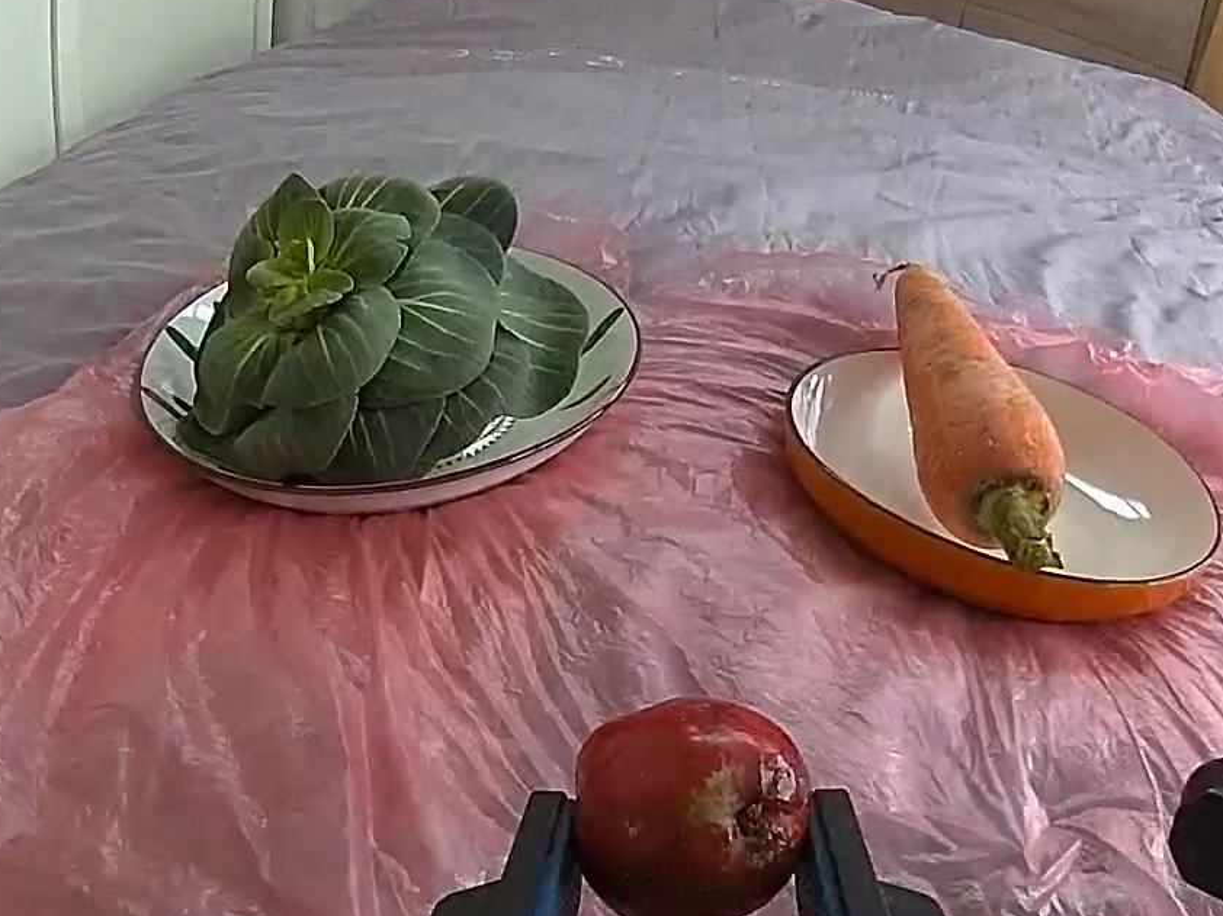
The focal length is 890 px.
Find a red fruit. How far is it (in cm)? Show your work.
Pixel: (695, 790)
Opposite edges: (577, 815), (806, 815)
Size in the image = 806 - 577 = 229 px
True size ~ 2.9 cm
Depth = focal length * true size / size in the image = 890 * 2.9 / 229 = 11.3 cm
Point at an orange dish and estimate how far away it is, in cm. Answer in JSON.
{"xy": [1130, 529], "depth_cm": 30.0}
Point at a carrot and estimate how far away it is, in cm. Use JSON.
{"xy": [985, 443], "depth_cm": 26.4}
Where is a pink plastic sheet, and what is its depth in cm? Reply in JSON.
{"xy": [98, 745], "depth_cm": 16.4}
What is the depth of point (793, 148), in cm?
65.6
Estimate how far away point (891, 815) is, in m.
0.195
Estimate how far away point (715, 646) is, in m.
0.229
